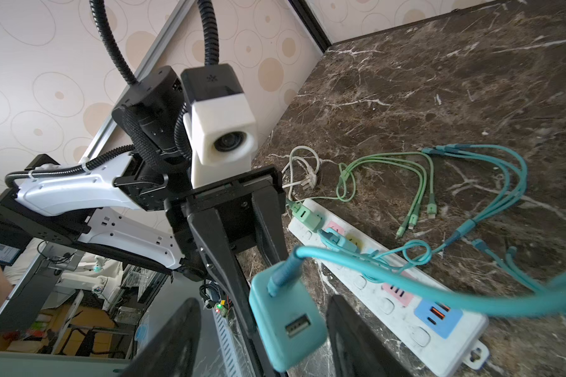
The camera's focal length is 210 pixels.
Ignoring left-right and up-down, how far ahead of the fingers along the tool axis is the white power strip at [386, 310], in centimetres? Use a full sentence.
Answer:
Looking down the gripper's axis, the fingertips are behind the white power strip at [386, 310] by 11.6 centimetres.
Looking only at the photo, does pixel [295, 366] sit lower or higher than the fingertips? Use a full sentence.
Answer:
Pixel [295, 366] is lower in the photo.
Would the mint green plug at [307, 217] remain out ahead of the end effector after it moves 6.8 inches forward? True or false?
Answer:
True
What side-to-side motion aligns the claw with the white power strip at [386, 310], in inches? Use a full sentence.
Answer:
Taken left-right from the claw, the white power strip at [386, 310] is located 6.2 inches to the right.
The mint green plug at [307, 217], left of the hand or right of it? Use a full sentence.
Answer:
Relative to my fingers, the mint green plug at [307, 217] is on my right.
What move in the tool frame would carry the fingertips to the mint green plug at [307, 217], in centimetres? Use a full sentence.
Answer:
The TCP reaches the mint green plug at [307, 217] after a tool-frame translation of 7.5 centimetres to the right, 12.2 centimetres down and 25.0 centimetres forward.
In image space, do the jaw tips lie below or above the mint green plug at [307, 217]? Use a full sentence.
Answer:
The jaw tips appear below the mint green plug at [307, 217] in the picture.
